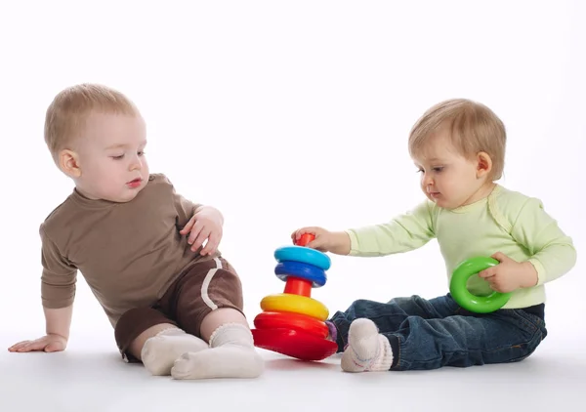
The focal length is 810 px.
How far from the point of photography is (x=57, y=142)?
2234 millimetres

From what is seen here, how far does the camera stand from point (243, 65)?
13.5ft

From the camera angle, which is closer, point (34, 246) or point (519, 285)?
point (519, 285)

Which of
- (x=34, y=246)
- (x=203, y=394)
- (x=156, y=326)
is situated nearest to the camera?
(x=203, y=394)

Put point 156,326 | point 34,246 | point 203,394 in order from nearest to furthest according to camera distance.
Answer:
point 203,394 → point 156,326 → point 34,246

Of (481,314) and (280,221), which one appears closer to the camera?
(481,314)

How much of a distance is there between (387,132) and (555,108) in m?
0.84

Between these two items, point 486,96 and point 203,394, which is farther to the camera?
point 486,96

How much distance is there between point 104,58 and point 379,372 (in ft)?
8.33

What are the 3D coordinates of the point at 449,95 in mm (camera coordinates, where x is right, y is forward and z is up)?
(780, 4047, 551)

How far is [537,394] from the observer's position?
1754mm

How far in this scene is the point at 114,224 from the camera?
226 centimetres

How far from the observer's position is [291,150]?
13.4 ft

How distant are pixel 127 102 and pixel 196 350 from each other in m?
0.75

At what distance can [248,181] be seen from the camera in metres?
4.03

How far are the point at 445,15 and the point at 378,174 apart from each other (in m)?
0.88

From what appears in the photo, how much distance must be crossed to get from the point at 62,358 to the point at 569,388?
1.30m

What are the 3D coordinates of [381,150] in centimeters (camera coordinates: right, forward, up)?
(45, 410, 28)

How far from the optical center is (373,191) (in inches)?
159

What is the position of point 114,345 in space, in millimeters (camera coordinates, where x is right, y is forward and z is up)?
(-562, 2564, -439)

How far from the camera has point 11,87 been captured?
4012 millimetres

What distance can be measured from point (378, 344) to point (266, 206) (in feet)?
6.70

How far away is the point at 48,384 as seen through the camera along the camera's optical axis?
1.81m
